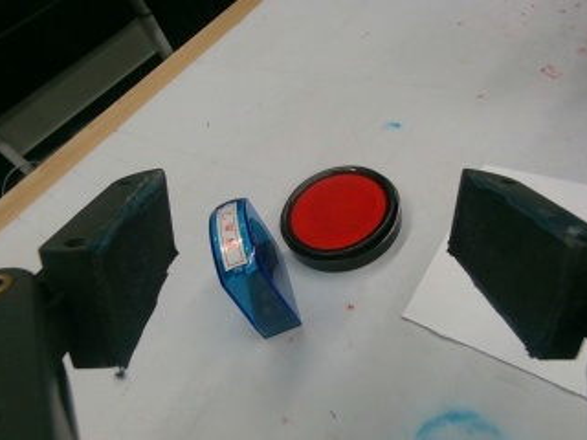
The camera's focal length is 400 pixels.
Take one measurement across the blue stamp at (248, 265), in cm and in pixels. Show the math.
True span ≈ 7.0 cm
Edges: (226, 201), (272, 335)
Apparent span = √((272 - 226)² + (335 - 201)²) = 142 px
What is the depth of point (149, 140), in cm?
36.6
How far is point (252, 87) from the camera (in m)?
0.368
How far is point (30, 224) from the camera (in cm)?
33.9
